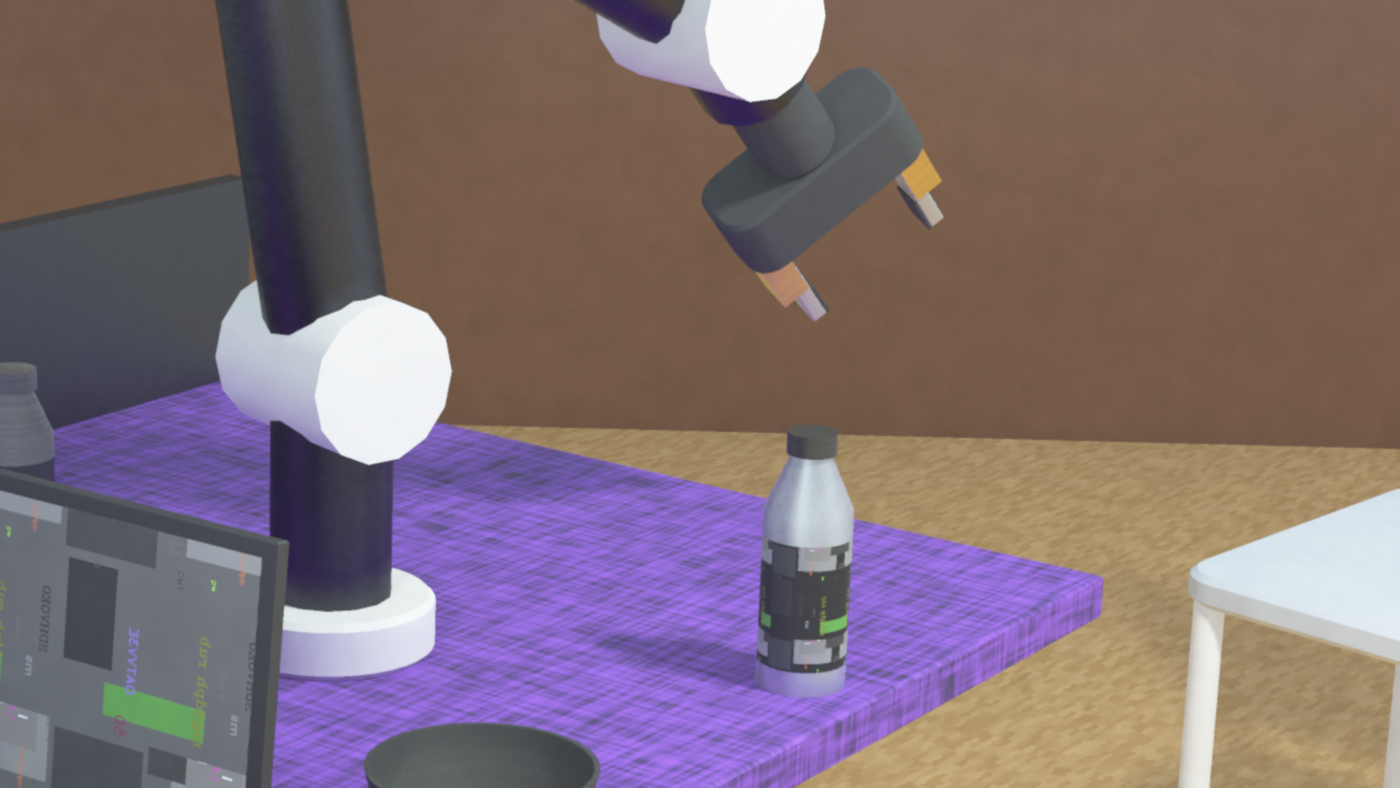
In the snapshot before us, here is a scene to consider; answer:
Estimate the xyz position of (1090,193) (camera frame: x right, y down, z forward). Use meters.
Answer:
(0.589, -0.302, 4.896)

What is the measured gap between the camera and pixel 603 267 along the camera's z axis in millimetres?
4890

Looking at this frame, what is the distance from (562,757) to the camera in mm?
1732

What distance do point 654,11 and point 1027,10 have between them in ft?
9.653

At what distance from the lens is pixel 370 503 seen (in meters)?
1.919

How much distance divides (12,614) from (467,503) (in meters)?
0.676

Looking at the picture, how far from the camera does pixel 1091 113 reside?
15.955 ft

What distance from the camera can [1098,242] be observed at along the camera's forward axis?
4917 millimetres

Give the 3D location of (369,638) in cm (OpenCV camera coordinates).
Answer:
(-19.4, 14.4, 190.9)

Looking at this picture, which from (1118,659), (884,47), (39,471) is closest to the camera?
(39,471)

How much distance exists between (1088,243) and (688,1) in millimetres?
3035

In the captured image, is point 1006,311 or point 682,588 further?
point 1006,311

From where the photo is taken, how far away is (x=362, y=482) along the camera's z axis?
1911 mm

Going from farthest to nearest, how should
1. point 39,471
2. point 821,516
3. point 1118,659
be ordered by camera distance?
1. point 1118,659
2. point 39,471
3. point 821,516

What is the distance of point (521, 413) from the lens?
4945 mm

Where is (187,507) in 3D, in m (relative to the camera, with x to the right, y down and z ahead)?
(-0.351, 0.078, 2.225)

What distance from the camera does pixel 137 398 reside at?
97.02 inches

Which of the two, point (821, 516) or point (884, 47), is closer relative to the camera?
point (821, 516)

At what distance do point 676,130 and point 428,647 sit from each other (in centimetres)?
294.1

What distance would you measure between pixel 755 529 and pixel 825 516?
340 millimetres

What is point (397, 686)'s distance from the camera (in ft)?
6.260

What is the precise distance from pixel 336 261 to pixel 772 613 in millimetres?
328
